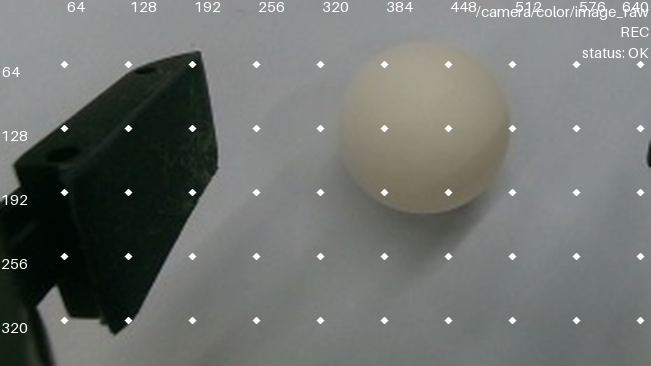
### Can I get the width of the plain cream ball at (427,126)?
37 millimeters

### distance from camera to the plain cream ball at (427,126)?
100 millimeters

